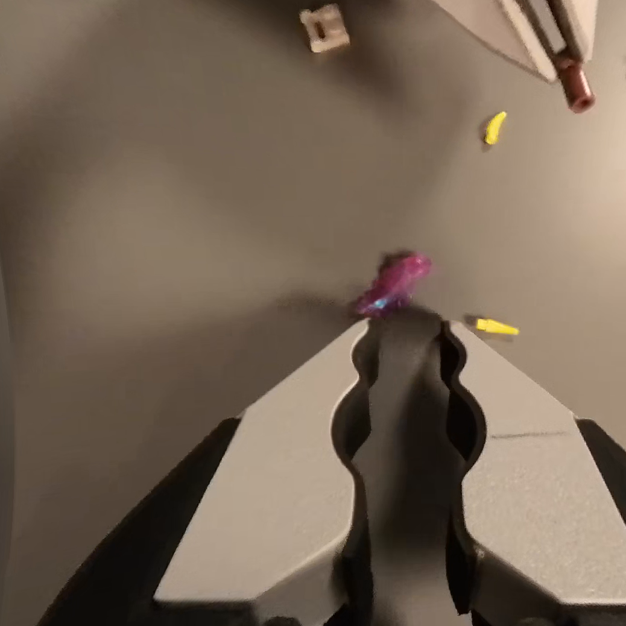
range to the surface at (347, 177): 7.1 inches
range to the surface at (170, 382): 6.8 inches
farther of the surface at (613, 262) and the surface at (136, 328): the surface at (136, 328)
range to the surface at (417, 617): 4.9 inches
